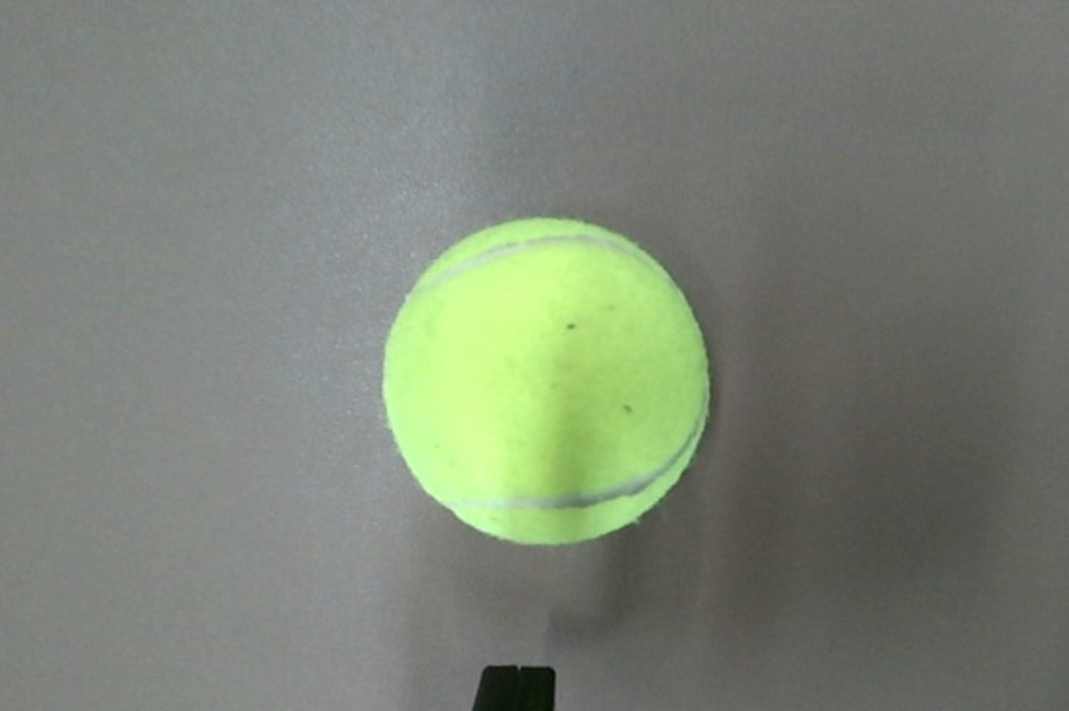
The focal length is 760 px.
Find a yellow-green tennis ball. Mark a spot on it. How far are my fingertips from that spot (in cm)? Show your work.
Where the fingertips would meet: pixel (516, 710), depth ≈ 16.4 cm
Yellow-green tennis ball: pixel (547, 393), depth ≈ 14.1 cm
Forward = object depth - fingertip depth = 14.1 - 16.4 = -2.3 cm
Right of the fingertips ≈ 0.7 cm
Down from the fingertips ≈ -6.8 cm
Total distance = sqrt(forward^2 + right^2 + down^2) = sqrt((-2.3)^2 + 0.7^2 + (-6.8)^2) = 7.2 cm
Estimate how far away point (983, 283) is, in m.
0.181
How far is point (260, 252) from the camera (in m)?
0.184
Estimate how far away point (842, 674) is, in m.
0.194
